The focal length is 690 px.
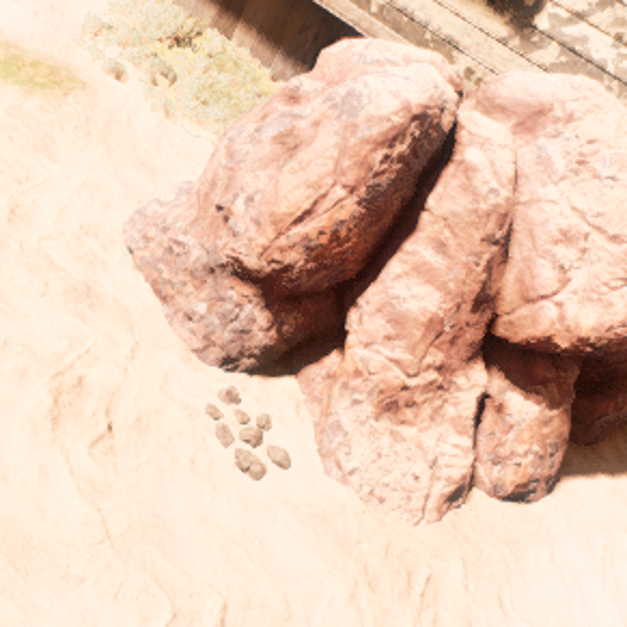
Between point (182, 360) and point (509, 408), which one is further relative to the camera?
point (509, 408)

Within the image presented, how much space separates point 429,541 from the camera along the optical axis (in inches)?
144

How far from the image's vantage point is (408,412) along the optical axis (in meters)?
3.86

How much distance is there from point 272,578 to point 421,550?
35.8 inches

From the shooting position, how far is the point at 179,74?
616 cm

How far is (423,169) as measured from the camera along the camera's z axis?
12.7ft

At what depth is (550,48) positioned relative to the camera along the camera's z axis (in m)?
6.02

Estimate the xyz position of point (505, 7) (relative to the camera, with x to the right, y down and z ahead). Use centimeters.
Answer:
(148, -250, 604)

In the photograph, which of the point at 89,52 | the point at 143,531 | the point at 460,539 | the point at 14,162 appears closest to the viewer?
the point at 143,531

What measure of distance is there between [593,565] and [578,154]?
89.7 inches

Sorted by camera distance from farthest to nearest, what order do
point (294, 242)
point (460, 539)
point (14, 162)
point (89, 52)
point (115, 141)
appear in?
point (89, 52)
point (115, 141)
point (14, 162)
point (460, 539)
point (294, 242)

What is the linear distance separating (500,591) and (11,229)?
3.23 m

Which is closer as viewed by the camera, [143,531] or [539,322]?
[143,531]

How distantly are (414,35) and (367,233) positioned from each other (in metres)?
3.50

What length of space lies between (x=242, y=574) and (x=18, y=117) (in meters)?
3.42

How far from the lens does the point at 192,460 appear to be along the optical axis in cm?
321

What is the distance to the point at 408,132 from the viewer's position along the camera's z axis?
11.4 ft

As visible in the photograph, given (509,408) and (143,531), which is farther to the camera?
(509,408)

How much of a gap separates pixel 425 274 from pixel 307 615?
1.78 metres

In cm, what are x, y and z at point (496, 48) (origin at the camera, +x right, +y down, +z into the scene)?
(145, -222, 618)

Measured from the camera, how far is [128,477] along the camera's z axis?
2981 millimetres

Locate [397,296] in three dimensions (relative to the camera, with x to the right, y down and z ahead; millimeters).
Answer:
(398, -92, 3757)

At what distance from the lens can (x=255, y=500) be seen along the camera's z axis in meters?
3.25
